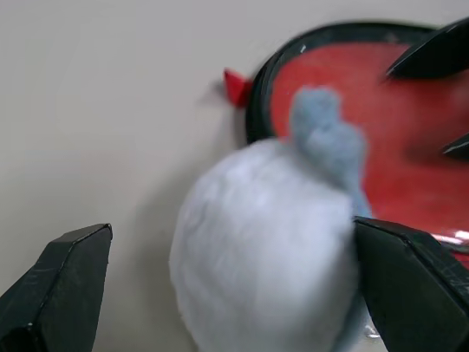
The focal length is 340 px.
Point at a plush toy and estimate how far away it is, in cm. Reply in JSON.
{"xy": [265, 270], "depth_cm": 8.5}
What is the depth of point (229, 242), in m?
0.09
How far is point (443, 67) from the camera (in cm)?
19.4
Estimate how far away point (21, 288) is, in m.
0.07
